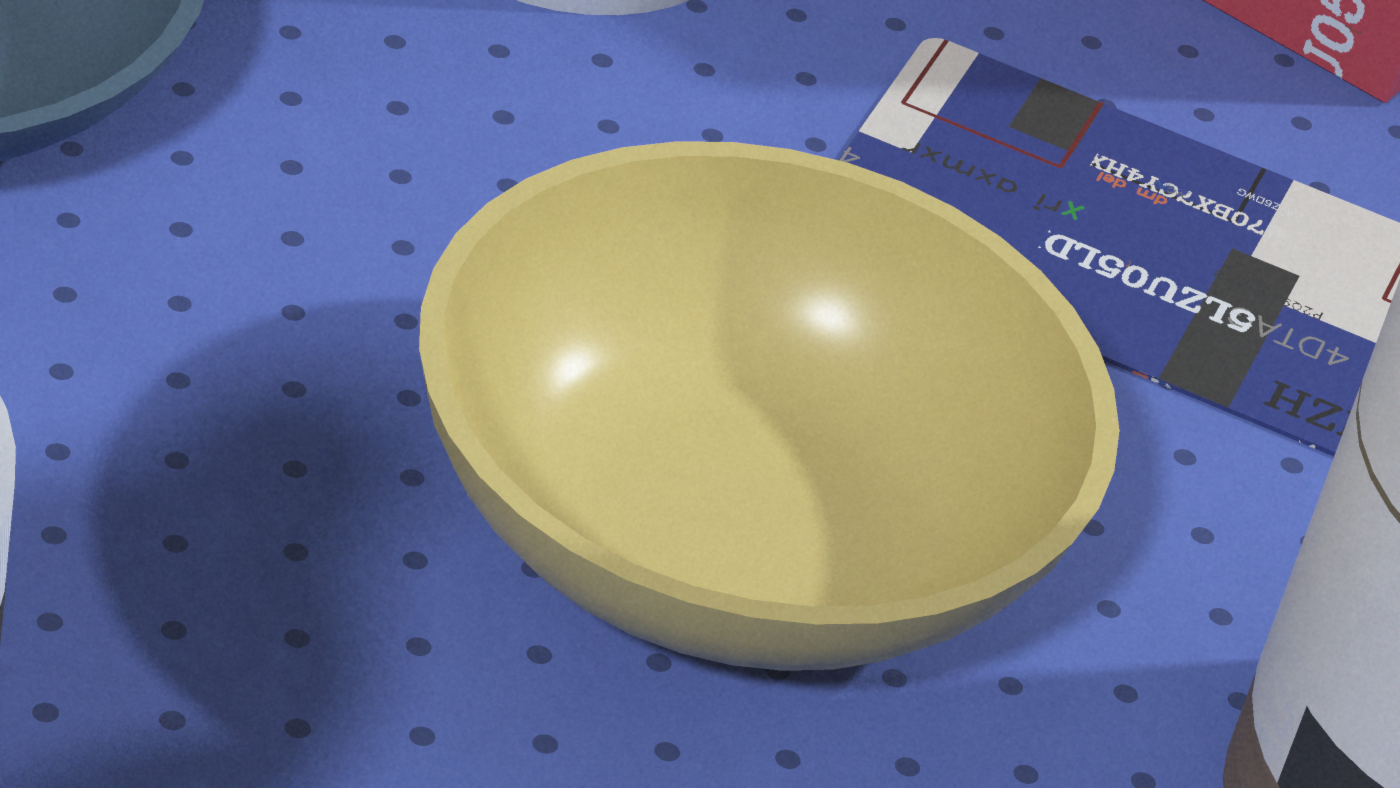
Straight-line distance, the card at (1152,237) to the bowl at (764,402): 0.076 m.
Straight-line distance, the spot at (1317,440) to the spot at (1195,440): 0.017 m.
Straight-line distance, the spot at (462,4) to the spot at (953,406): 0.110 m.
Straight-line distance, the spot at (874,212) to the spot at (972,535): 0.048 m.
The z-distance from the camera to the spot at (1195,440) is 0.602 m.
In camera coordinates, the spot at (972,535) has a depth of 0.568 m.
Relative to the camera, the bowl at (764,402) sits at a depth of 0.587 m.
